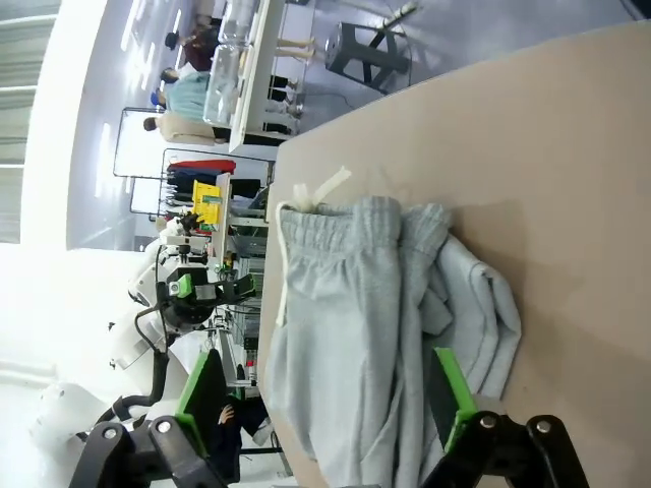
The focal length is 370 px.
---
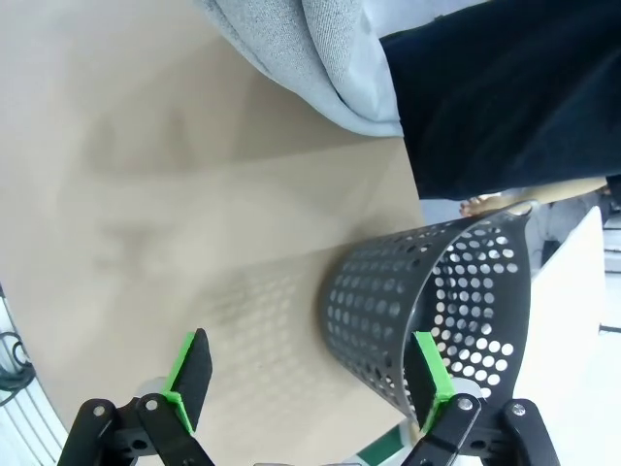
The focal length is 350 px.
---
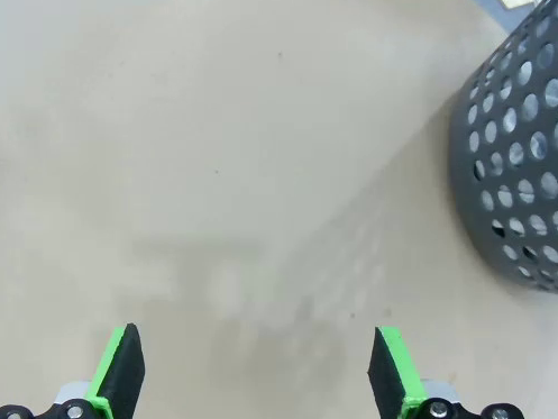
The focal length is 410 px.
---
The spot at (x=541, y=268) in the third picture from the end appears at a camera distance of 17.4cm.
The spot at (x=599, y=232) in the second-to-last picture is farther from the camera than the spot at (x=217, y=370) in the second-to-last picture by 80.3cm.
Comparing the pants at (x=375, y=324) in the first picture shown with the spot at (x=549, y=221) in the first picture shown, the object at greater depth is the pants at (x=375, y=324) in the first picture shown.
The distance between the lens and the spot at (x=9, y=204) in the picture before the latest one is 27.7cm.
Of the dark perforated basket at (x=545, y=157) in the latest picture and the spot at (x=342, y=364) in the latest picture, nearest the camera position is the dark perforated basket at (x=545, y=157) in the latest picture.
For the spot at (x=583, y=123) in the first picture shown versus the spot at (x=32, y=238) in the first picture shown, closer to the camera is the spot at (x=583, y=123) in the first picture shown.
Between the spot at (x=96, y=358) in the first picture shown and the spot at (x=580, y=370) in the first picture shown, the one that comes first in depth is the spot at (x=580, y=370) in the first picture shown.
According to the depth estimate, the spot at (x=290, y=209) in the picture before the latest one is 44.6cm from the camera.
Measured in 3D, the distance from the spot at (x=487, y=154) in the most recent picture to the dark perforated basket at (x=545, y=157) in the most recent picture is 5.6cm.
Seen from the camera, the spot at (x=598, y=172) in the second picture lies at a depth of 39.2cm.
